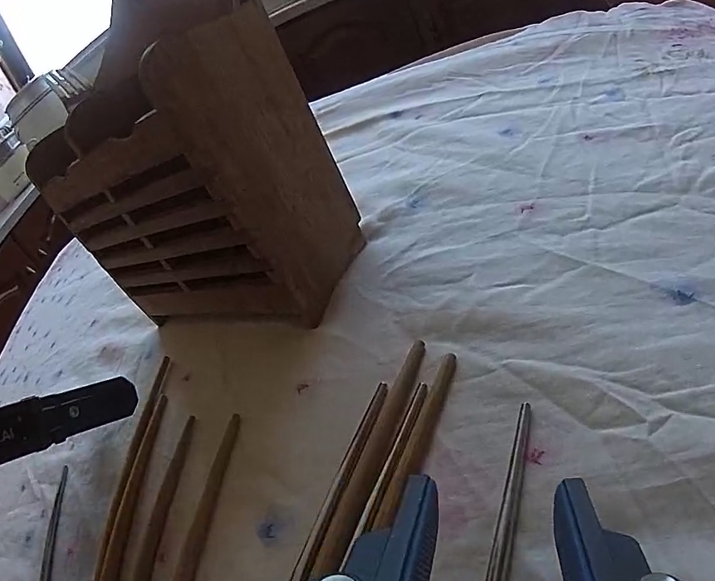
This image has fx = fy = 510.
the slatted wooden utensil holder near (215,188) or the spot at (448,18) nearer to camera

the slatted wooden utensil holder near (215,188)

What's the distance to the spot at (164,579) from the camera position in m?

0.170 meters

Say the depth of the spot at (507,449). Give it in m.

0.143 meters

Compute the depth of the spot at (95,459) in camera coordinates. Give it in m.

0.247 meters

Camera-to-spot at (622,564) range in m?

0.072 meters

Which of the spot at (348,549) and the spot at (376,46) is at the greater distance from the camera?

the spot at (376,46)

